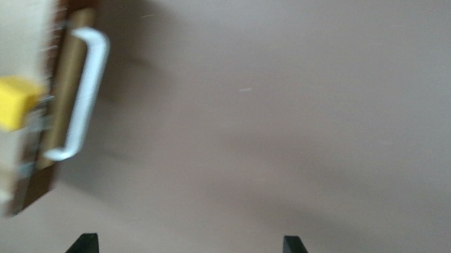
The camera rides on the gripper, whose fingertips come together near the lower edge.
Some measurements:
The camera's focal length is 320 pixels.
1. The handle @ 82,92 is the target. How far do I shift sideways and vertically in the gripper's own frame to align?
left: 15.9 cm and up: 8.0 cm
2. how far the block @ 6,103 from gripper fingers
32.3 cm
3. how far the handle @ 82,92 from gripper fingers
31.1 cm
